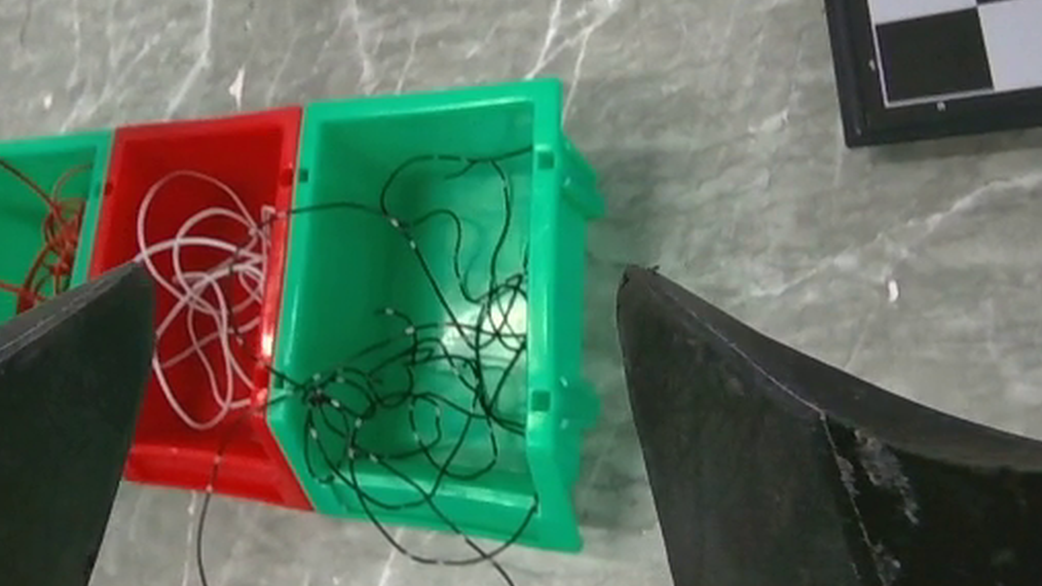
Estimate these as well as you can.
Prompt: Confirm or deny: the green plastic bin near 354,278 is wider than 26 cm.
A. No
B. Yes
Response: A.

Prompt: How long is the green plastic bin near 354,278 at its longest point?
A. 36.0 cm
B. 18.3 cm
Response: B.

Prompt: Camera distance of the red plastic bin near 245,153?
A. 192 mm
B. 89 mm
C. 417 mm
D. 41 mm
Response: C.

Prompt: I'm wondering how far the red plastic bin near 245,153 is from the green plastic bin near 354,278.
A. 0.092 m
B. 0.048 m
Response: A.

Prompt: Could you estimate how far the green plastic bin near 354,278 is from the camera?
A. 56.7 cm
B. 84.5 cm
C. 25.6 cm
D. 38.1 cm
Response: D.

